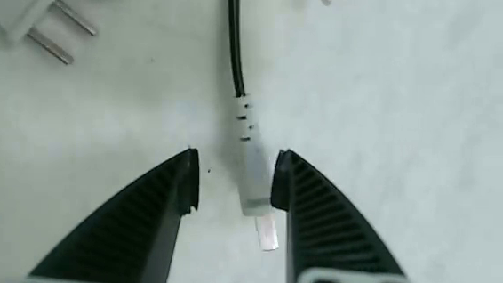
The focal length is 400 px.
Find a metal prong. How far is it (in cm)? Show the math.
Location: (264, 236)
Opposite edges: (263, 214), (271, 250)
Size in the image = √((271 - 263)² + (250 - 214)²) = 37 px
Physical size ≈ 1.5 cm
Distance from the camera = focal length · physical size / size in the image = 400 · 1.5 / 37 = 16.2 cm
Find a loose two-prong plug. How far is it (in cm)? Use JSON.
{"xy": [251, 167], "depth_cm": 14.5}
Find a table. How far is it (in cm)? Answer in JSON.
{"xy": [396, 124], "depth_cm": 14.7}
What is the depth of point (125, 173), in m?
0.15
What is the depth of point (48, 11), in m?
0.13
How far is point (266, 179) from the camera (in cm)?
14.6
